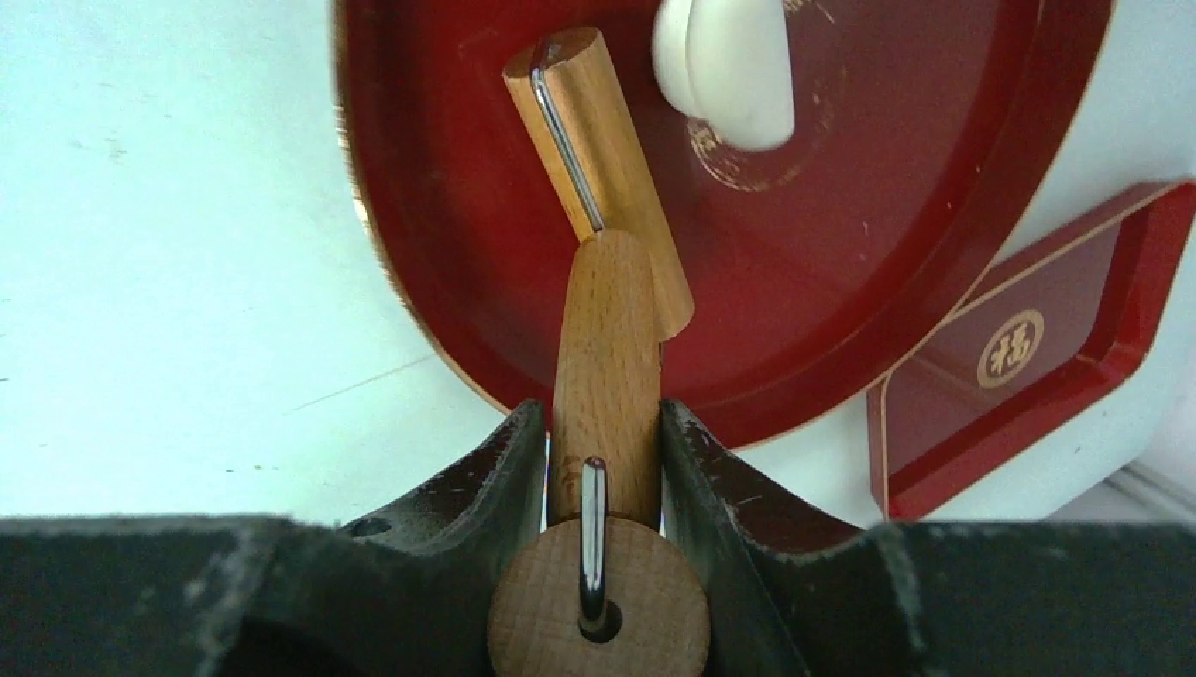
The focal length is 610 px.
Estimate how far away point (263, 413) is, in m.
0.21
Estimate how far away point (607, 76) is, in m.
0.16
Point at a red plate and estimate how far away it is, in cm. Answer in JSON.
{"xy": [841, 232], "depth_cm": 27.7}
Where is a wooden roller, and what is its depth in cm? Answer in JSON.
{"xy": [570, 55], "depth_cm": 15.5}
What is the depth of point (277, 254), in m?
0.19
